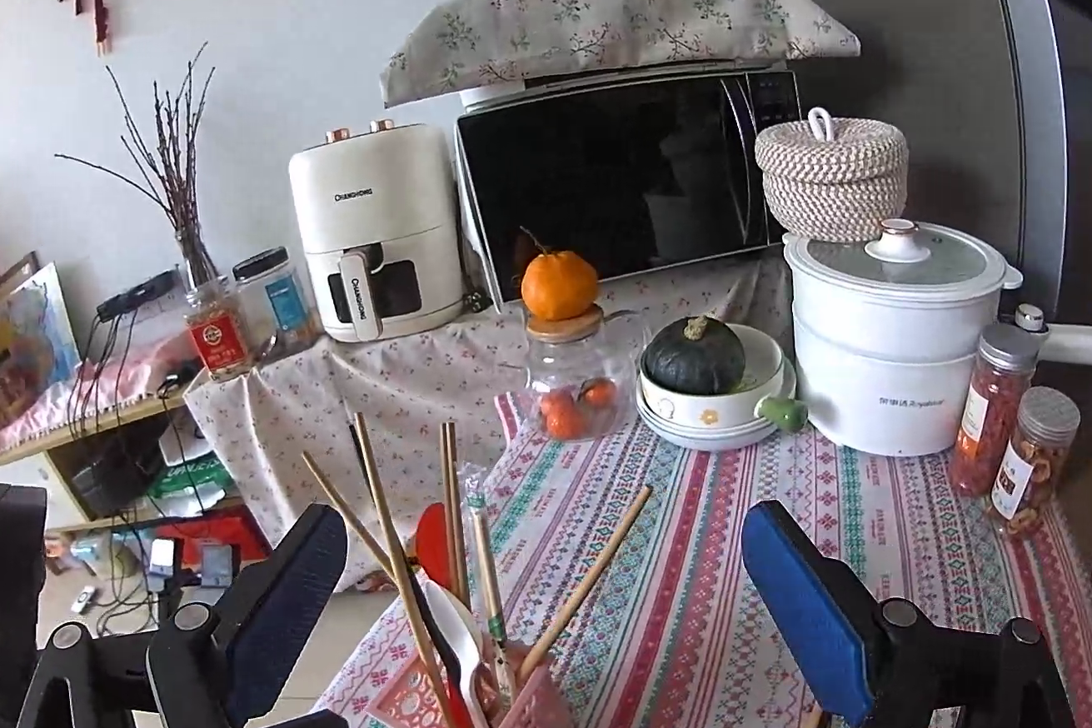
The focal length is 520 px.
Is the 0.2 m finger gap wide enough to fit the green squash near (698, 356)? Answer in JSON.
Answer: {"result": true}
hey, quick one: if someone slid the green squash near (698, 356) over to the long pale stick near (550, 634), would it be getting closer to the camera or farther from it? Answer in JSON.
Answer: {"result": "closer"}
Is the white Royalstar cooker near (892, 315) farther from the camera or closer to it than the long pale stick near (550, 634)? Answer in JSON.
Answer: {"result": "farther"}
